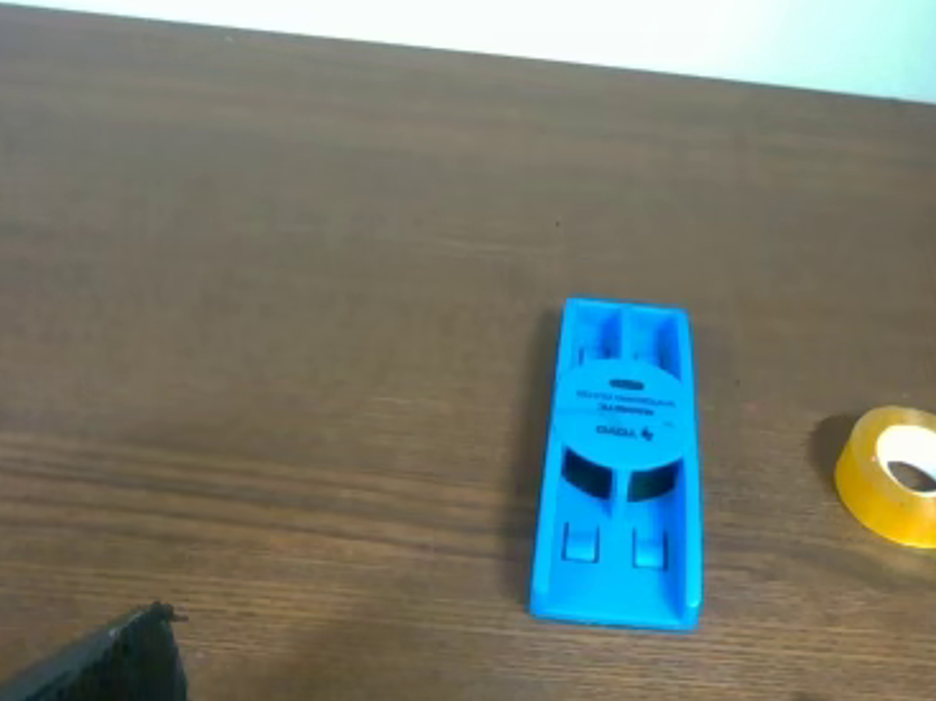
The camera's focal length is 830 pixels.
### Fill the blank with left or right so the sentence is correct for the camera view: 'The gripper is not to the ___ of the yellow tape roll.'
right

### If the yellow tape roll is the target, is a leftward correction in the camera view the wrong move?
yes

